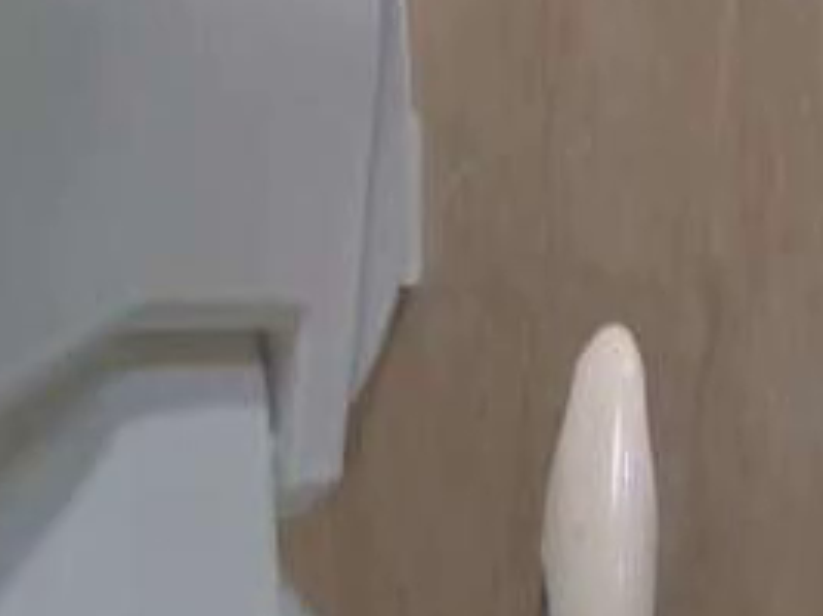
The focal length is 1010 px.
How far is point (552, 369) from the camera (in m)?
0.524
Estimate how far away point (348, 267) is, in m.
0.305
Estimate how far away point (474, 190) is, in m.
0.547
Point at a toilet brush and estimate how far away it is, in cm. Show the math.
Position in the image: (595, 555)
Edge pixels: (542, 585), (657, 585)
Apparent span = 657 - 542 = 115 px
Real span ~ 2.1 cm
Depth = focal length * real span / apparent span = 1010 * 2.1 / 115 = 18.4 cm
